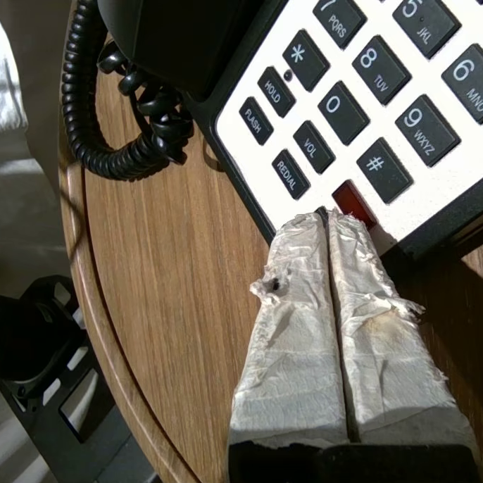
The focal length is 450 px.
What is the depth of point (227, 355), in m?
0.22
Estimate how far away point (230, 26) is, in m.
0.14
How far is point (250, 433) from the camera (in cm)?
7.1
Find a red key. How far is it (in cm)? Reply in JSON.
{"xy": [353, 201], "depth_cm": 12.9}
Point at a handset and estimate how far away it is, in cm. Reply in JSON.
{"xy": [170, 29], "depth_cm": 13.7}
